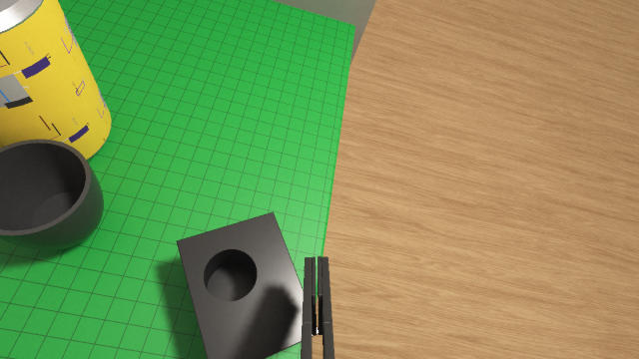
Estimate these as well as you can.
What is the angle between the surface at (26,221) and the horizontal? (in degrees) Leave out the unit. 67
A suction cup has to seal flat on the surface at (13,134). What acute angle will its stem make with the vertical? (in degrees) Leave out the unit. 90
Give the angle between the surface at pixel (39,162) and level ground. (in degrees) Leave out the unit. 85
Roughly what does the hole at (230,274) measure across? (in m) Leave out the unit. 0.027
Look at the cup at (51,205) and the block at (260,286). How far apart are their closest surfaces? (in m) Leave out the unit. 0.048
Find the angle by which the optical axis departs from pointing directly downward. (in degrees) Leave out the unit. 31
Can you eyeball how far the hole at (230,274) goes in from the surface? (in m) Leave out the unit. 0.033
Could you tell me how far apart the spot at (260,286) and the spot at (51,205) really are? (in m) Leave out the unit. 0.140
